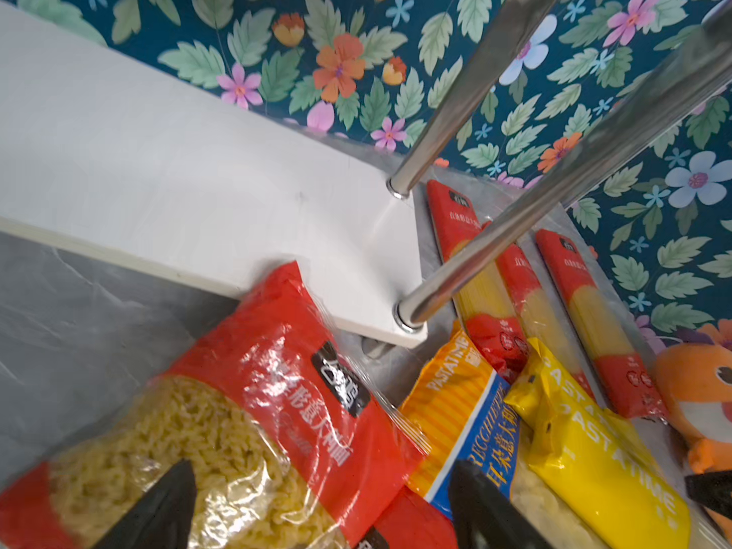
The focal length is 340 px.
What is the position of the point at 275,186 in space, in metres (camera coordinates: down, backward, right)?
(-0.074, -0.303, -0.084)

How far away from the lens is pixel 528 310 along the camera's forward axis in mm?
463

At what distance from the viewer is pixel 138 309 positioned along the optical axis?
250mm

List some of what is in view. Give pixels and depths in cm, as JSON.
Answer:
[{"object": "red short-pasta bag", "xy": [281, 379], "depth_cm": 20.2}]

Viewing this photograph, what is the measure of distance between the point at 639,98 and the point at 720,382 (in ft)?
1.622

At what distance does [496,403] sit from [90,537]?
307mm

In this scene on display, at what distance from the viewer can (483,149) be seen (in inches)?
26.12

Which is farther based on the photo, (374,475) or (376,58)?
(376,58)

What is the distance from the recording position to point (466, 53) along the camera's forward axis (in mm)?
514

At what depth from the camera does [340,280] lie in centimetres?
28.2

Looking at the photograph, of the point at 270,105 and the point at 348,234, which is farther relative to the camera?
the point at 270,105

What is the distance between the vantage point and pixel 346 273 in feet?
0.946

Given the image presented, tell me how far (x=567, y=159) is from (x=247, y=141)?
0.259 m

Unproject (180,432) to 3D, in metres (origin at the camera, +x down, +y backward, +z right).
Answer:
(0.084, -0.178, -0.106)

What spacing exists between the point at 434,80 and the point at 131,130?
428 millimetres

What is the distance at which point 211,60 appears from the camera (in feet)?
1.372

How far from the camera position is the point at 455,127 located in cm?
33.0

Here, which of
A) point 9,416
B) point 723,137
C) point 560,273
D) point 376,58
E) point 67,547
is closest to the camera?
point 67,547
